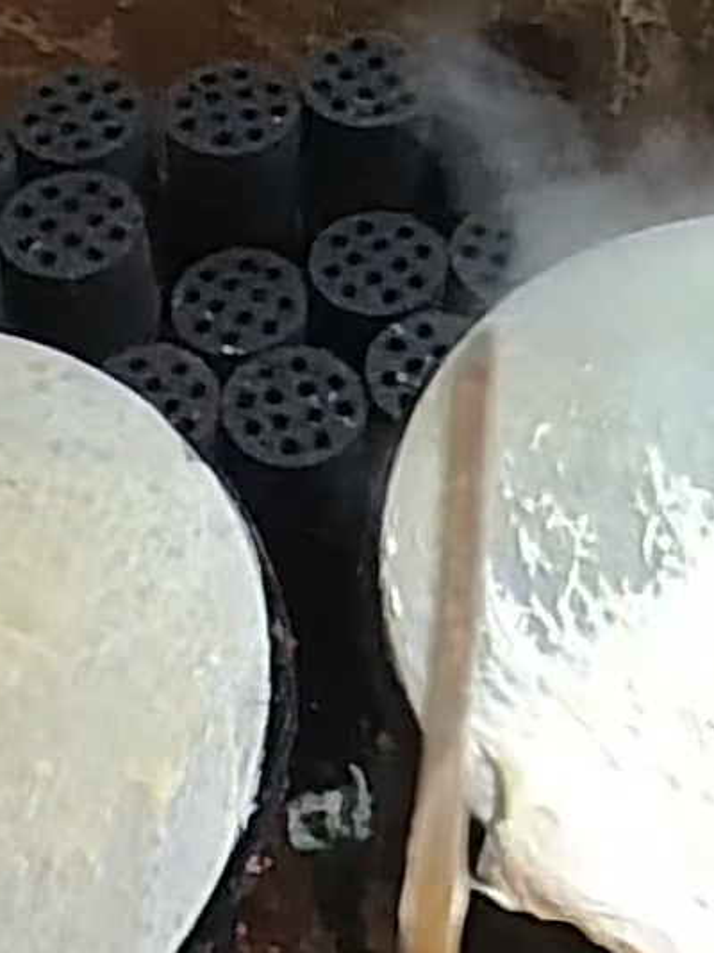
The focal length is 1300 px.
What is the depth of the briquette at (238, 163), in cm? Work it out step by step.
Opposite edges: (228, 61), (228, 247)
Actual span ~ 13.9 cm
Span in pixels = 247 - 61 = 186 px
Distance from the camera = focal length * actual span / span in pixels = 1300 * 13.9 / 186 = 97.2 cm
